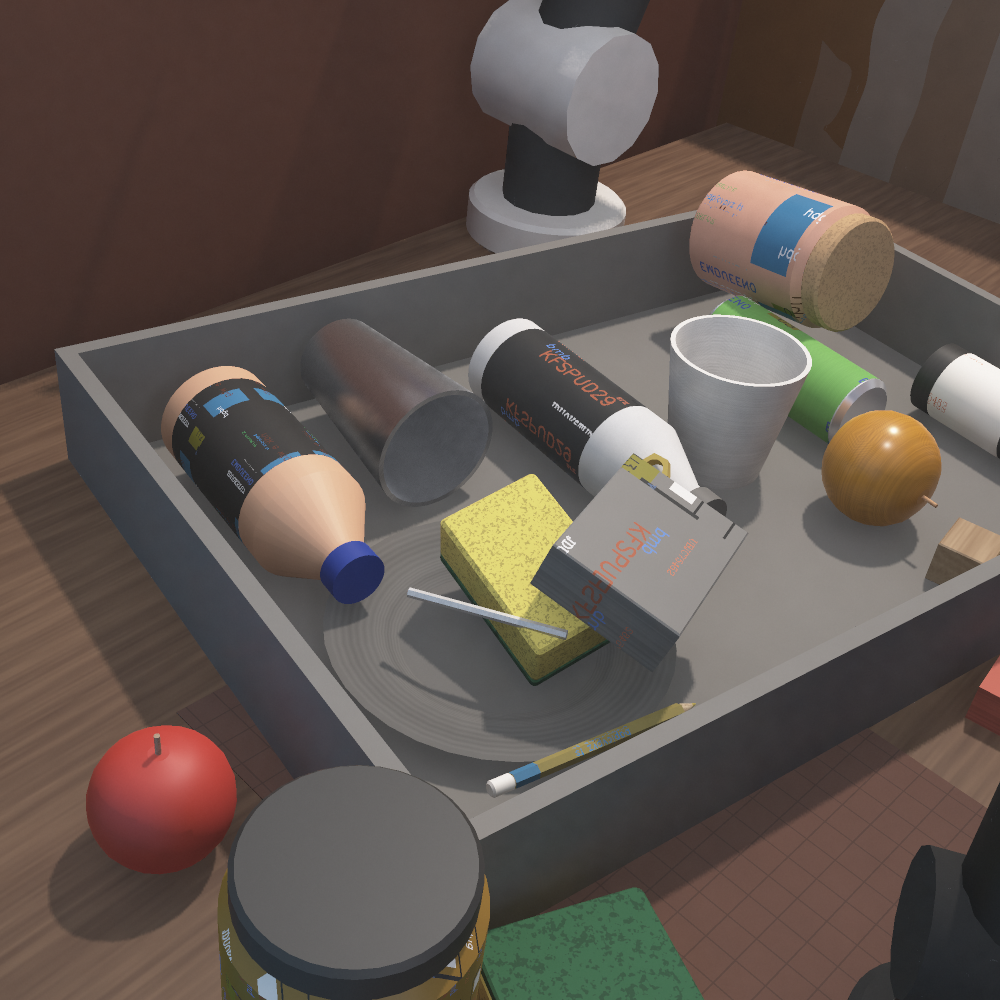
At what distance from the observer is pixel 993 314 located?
874 millimetres

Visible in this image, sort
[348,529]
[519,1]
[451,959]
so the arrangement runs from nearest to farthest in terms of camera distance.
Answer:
[451,959] < [348,529] < [519,1]

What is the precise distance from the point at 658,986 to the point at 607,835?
0.230ft

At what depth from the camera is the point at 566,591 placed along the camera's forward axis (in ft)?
1.89

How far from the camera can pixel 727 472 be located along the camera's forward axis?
768 mm

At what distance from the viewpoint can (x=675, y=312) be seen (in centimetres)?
96.6

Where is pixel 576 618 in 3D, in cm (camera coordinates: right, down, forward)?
(3.7, 5.7, 59.7)

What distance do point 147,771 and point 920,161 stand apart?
3.326 ft

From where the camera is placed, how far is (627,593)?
56.2 cm

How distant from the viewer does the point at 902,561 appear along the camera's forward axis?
738 millimetres

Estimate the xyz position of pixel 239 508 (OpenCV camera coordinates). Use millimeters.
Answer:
(-135, 4, 643)

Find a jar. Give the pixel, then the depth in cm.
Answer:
(354, 893), 37.7 cm

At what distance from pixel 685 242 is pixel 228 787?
1.958ft

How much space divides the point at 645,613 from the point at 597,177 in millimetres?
561

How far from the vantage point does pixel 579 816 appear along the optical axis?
49.2 cm

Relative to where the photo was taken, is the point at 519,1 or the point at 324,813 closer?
the point at 324,813

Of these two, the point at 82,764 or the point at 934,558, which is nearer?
the point at 82,764

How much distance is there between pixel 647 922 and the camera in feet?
1.59
